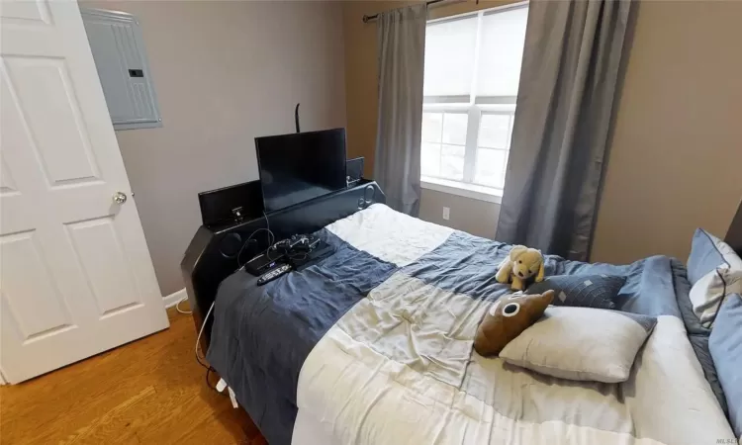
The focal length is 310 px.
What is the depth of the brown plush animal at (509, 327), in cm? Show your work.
Edge pixels: (478, 353), (552, 289)
Actual size parallel to the image plane ≈ 31.0 cm
Size in the image = √((552 − 478)² + (353 − 289)²) = 98 px
Depth = focal length × actual size ÷ size in the image = 310 × 31.0 ÷ 98 = 98.1 cm
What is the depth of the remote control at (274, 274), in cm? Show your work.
Edge pixels: (257, 283), (291, 265)
Actual size parallel to the image plane ≈ 17.8 cm
Size in the image = √((291 − 257)² + (283 − 265)²) = 38 px
Depth = focal length × actual size ÷ size in the image = 310 × 17.8 ÷ 38 = 145.2 cm
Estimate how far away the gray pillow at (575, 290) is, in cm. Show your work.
Edge pixels: (525, 292), (619, 292)
Actual size parallel to the image plane ≈ 34.9 cm
Size in the image = 619 − 525 = 94 px
Depth = focal length × actual size ÷ size in the image = 310 × 34.9 ÷ 94 = 115.1 cm
